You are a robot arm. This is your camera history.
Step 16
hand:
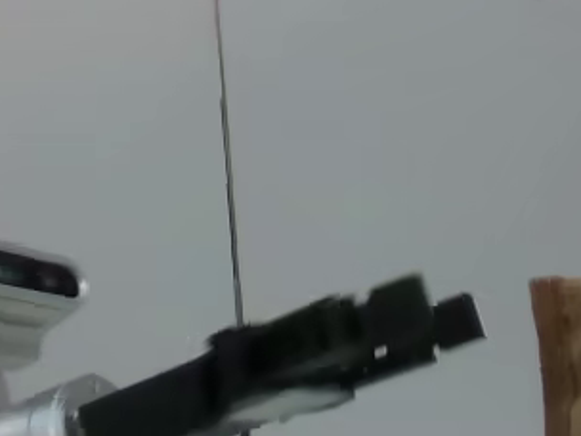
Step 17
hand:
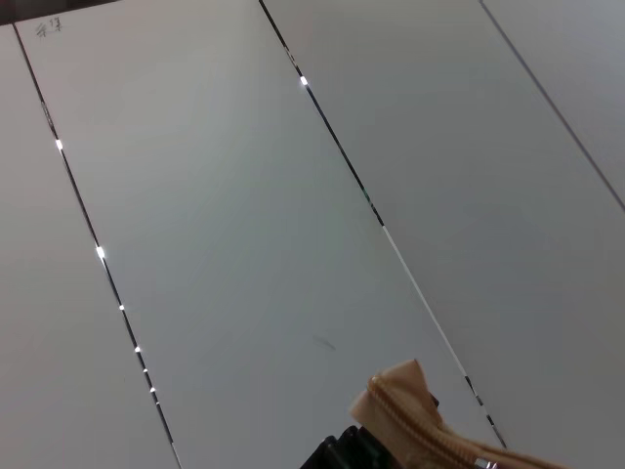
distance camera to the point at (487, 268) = 35.0 inches.
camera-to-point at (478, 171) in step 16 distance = 33.0 inches.
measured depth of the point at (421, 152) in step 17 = 36.6 inches.
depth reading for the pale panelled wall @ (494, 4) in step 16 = 33.2 inches.
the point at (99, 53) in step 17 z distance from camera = 37.7 inches.
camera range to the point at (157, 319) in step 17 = 31.2 inches.
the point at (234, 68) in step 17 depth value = 38.8 inches.
